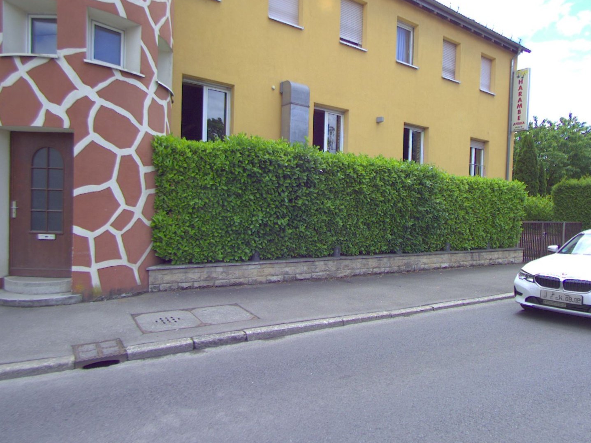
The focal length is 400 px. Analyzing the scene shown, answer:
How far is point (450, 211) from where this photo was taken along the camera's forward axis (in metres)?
11.3

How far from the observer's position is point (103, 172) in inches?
240

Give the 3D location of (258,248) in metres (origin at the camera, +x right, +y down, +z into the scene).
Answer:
(-0.73, 0.53, 8.12)

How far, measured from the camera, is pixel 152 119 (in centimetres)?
681

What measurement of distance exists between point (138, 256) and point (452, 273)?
724cm

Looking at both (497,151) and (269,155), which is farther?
(497,151)

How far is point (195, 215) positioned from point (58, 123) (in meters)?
2.52

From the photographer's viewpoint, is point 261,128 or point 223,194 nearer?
point 223,194

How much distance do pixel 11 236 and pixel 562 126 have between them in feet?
83.1

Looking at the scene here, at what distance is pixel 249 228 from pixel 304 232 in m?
1.32

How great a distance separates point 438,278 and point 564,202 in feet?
36.4

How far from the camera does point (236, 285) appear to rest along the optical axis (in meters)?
7.51

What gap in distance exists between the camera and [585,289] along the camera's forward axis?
6.38 m

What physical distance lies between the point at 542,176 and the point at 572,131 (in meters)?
3.42

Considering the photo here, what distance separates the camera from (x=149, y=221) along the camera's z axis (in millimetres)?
6849

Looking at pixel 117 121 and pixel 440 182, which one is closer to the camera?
pixel 117 121

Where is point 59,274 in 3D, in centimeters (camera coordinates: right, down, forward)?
(-365, 79, 623)

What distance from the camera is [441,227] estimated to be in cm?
1102

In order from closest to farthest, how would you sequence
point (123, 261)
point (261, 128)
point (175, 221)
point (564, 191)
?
point (123, 261), point (175, 221), point (261, 128), point (564, 191)

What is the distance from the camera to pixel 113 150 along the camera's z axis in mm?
6223

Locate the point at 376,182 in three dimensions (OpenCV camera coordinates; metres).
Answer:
(1.89, -0.86, 9.42)

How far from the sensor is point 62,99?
19.0 ft

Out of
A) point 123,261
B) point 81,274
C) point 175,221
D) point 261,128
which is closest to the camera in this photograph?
point 81,274
